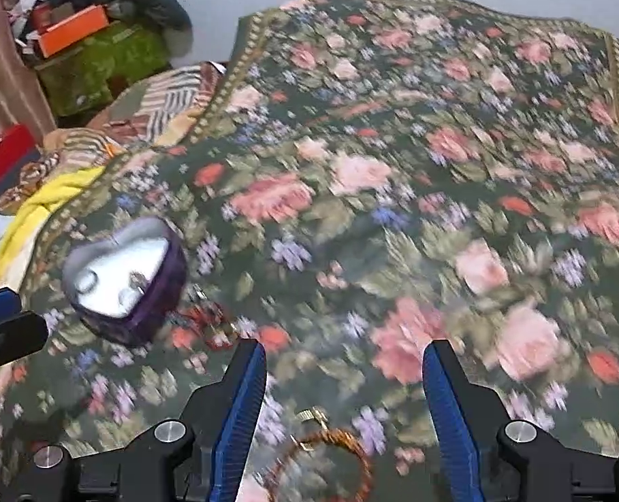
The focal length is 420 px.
Q: Depth ordering question: the surface at (28,215) in front of the surface at (278,438) relative to the camera?
1) No 2) Yes
A: 1
Q: Farther one, the surface at (573,445) or the surface at (84,272)?
1) the surface at (573,445) 2) the surface at (84,272)
A: 2
Q: What's the depth to the surface at (336,144)?
1) 1.218m 2) 0.667m 3) 0.200m 4) 0.365m
A: 4
Q: Which of the surface at (524,223) and the surface at (161,108) is at the front, depth-wise?
1) the surface at (161,108) 2) the surface at (524,223)
A: 2
